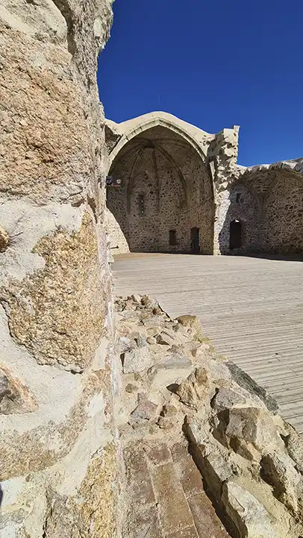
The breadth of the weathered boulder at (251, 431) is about 9.4 inches.
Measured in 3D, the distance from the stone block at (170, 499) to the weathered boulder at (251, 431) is 15.2 inches.
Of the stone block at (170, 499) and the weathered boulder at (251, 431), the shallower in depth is the stone block.
